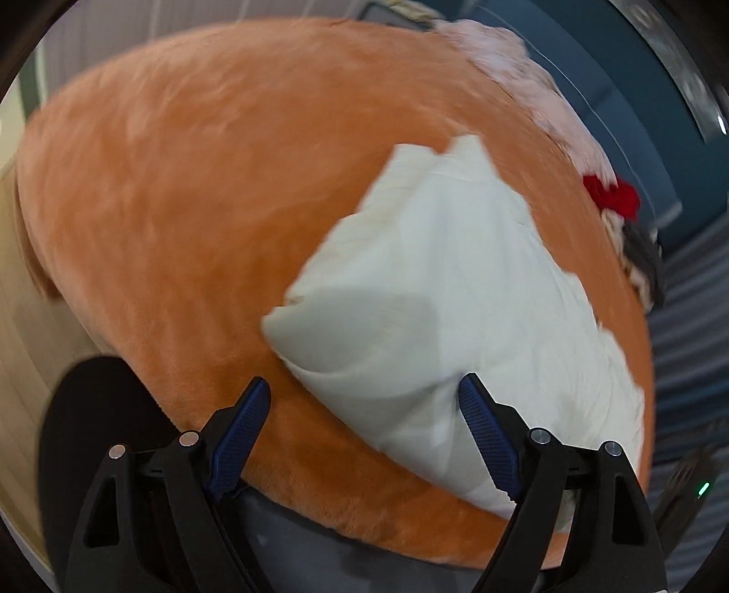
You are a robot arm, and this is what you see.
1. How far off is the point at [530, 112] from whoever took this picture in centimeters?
81.6
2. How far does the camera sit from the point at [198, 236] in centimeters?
14.6
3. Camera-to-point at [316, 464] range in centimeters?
14.2
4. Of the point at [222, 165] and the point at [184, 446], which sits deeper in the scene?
point at [222, 165]
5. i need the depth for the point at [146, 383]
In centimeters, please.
11.5
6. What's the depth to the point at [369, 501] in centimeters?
15.0
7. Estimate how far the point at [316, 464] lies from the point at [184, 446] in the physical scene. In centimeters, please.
9.5
